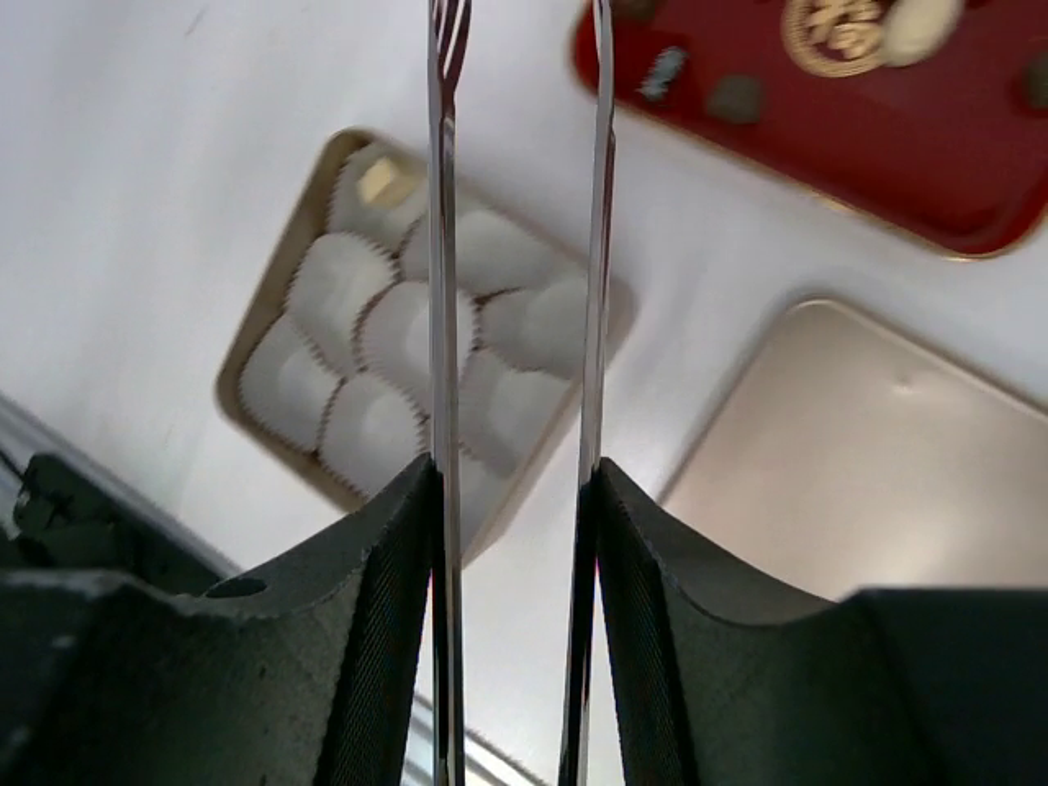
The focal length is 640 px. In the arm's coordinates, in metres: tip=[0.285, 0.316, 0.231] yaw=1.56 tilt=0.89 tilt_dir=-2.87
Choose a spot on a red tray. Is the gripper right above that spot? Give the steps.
Red tray: pixel (934, 146)
Where the gripper would land: (645, 413)
Error right in the image ≈ 0.135 m
Error up in the image ≈ 0.130 m
Image right, in the arm's axes = (cos(yaw), sin(yaw)) = (cos(1.56), sin(1.56)) = (0.011, 1.000)
Image up, in the arm's axes = (-sin(yaw), cos(yaw)) = (-1.000, 0.011)
Move = error right * image right + error up * image up = 0.135 * (0.011, 1.000) + 0.130 * (-1.000, 0.011) = (-0.129, 0.136) m
Goal = tip + move = (0.285, 0.316) + (-0.129, 0.136) = (0.156, 0.452) m
Distance to move = sqrt((-0.129)^2 + 0.136^2) = 0.187 m
Lined up (within 0.02 m)? 0.187 >= 0.02, so no
